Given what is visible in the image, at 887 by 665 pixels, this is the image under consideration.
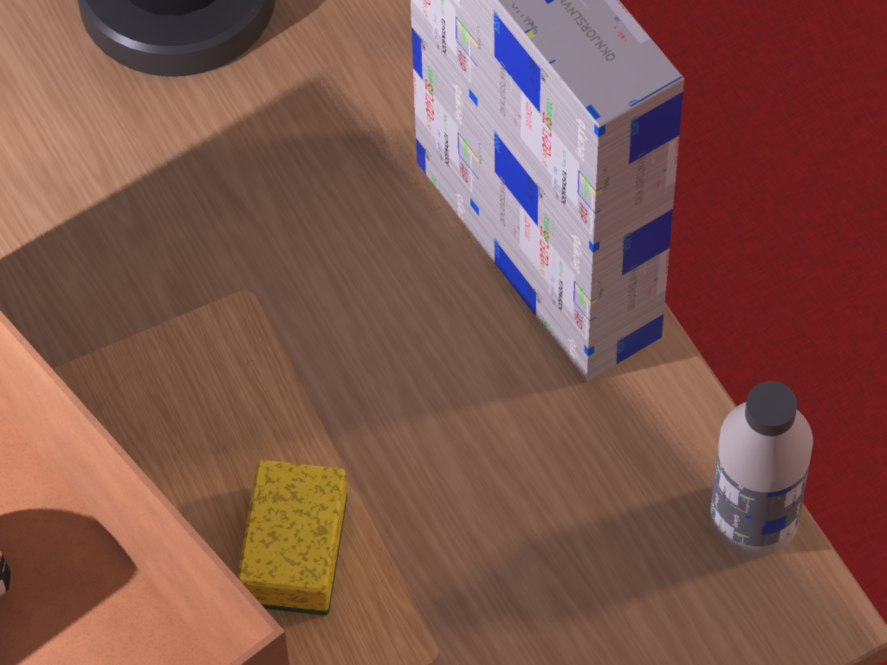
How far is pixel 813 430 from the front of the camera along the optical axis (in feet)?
9.84

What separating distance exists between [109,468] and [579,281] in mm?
312

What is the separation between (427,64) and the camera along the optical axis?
2.15 m

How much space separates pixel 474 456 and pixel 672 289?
92.7 cm

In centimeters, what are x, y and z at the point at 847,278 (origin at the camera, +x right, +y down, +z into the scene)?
(36.3, -4.9, 307.3)

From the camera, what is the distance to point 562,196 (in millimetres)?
2045

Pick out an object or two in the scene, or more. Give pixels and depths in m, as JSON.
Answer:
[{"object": "box", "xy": [556, 158], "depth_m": 2.018}]

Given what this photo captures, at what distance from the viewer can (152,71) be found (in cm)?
230.4

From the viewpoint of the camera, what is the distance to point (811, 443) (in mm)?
2050

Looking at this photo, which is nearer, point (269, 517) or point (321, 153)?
point (269, 517)

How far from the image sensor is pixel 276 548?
82.65 inches

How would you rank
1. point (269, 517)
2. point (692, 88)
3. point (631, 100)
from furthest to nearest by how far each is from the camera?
point (692, 88)
point (269, 517)
point (631, 100)

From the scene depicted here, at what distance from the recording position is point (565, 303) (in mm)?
2148

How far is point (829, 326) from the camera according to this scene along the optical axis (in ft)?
10.00

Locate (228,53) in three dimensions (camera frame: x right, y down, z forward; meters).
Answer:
(-0.145, -0.188, 2.303)

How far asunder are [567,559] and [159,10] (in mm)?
473

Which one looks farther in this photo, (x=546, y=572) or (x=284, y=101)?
(x=284, y=101)

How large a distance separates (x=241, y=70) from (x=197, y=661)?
1.429 ft
